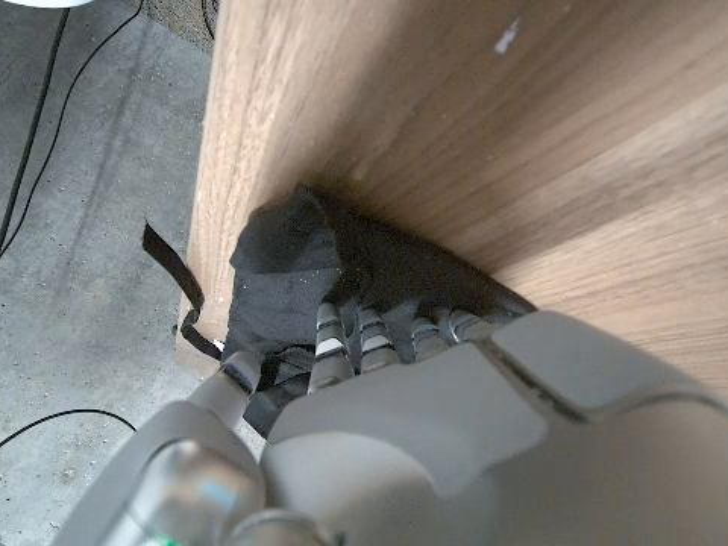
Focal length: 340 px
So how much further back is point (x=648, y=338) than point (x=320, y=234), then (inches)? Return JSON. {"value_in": 2.3}
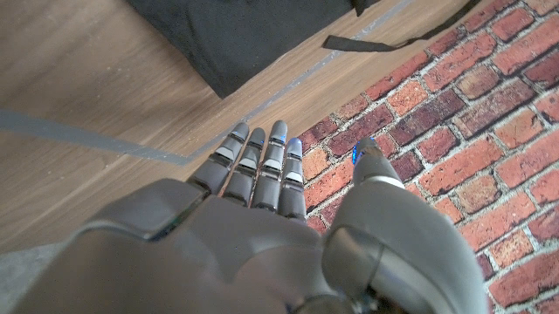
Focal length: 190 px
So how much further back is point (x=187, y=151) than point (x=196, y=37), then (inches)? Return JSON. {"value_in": 5.9}
